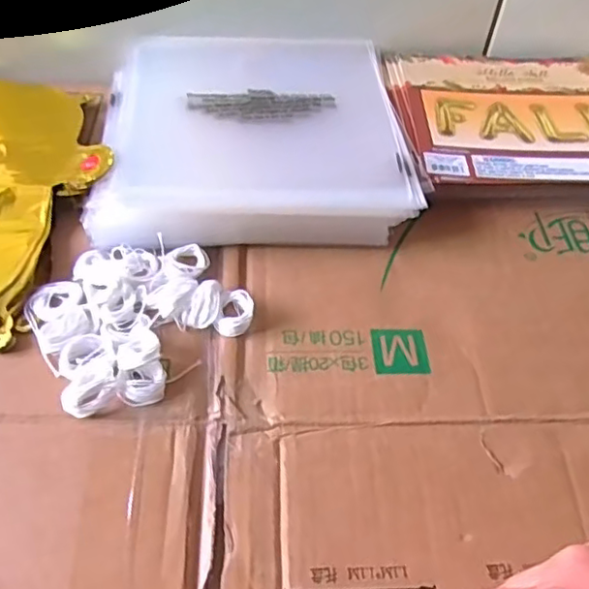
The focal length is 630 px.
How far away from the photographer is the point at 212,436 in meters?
0.350

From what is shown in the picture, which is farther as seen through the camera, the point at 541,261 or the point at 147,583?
the point at 541,261

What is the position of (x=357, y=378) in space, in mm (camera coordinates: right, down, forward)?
(38, 50, 374)

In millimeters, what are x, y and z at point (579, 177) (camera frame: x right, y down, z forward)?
(211, -86, 463)

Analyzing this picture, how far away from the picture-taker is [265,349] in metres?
0.386

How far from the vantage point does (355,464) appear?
34.1cm

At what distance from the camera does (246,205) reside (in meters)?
0.425

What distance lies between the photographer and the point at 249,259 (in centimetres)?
43.1

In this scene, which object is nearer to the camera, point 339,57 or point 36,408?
point 36,408

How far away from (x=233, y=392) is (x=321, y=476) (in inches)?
2.77

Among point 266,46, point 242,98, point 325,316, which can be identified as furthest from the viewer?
point 266,46

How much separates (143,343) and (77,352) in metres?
0.039

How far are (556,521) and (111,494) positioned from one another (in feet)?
0.764

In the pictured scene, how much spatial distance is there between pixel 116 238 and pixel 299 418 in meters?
0.172

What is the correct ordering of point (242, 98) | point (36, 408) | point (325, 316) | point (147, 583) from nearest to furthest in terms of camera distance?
point (147, 583) → point (36, 408) → point (325, 316) → point (242, 98)

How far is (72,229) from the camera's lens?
0.439 metres

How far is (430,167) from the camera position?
458mm

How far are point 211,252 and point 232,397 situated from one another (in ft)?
0.384

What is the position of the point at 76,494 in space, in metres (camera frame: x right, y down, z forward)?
(-0.114, 0.104, 0.325)

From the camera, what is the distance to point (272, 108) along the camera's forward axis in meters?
0.499

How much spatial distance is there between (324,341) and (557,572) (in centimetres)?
18.7

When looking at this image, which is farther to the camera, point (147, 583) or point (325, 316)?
point (325, 316)

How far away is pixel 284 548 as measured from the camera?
1.037 feet
